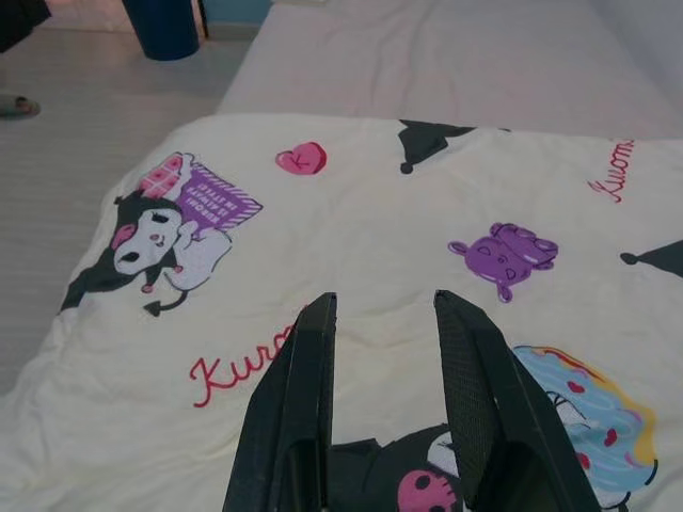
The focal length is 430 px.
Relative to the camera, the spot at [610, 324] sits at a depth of 43.5 cm.
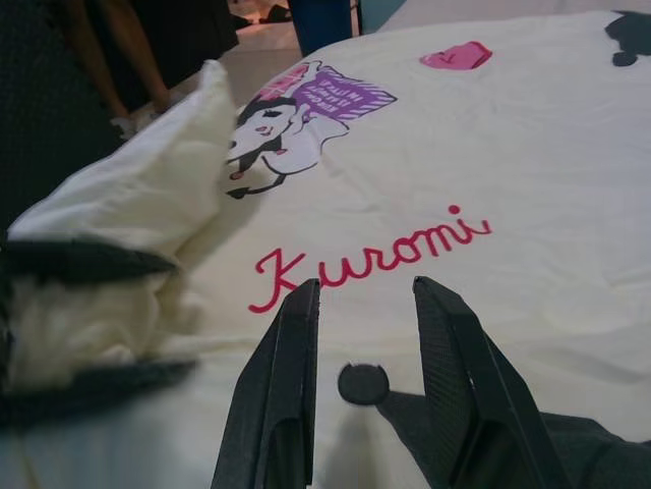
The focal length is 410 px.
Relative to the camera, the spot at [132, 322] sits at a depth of 18.4 cm.
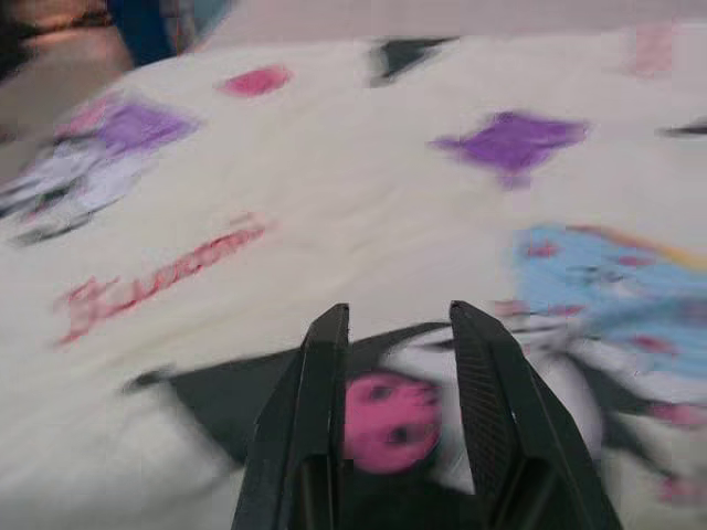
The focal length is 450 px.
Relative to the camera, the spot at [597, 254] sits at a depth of 25.5 cm.
